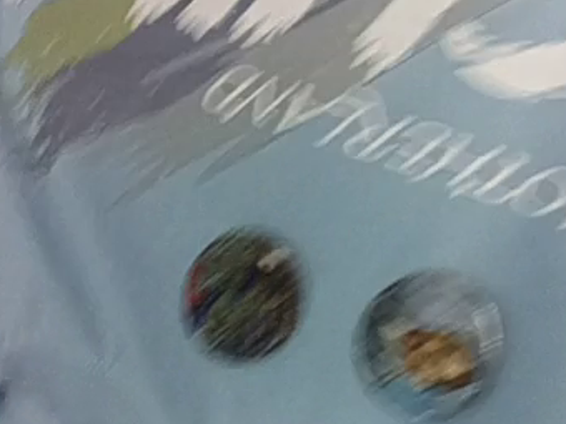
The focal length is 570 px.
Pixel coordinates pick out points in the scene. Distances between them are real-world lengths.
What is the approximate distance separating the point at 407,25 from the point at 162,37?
0.337 ft

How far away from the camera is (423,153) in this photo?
7.15 inches

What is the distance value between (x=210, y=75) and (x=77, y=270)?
94mm

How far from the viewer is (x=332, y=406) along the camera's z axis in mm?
176

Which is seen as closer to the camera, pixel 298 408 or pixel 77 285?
pixel 298 408

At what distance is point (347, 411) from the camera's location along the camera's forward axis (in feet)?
0.569

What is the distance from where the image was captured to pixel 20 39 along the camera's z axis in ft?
0.891

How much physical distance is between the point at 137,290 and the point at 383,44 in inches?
5.01

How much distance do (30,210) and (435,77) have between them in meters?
0.179

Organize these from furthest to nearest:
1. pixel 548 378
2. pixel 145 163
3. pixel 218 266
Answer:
pixel 145 163, pixel 218 266, pixel 548 378

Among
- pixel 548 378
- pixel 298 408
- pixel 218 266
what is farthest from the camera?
pixel 218 266

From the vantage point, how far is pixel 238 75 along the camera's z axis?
0.705ft

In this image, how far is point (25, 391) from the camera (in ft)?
0.733

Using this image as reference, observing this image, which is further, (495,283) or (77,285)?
(77,285)

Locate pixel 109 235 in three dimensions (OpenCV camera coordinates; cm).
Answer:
(-6.9, 0.8, 22.2)

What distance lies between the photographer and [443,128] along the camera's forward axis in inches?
7.11

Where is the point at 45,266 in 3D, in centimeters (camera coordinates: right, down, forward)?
(-10.2, 2.2, 23.2)

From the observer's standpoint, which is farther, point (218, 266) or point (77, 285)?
point (77, 285)

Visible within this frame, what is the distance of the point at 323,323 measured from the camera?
0.182 m

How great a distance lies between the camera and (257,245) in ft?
0.647

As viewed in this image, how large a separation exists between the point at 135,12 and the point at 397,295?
0.552 ft

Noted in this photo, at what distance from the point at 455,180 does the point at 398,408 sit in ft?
0.242

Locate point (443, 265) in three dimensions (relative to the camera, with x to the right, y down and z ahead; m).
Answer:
(0.049, 0.016, 0.172)
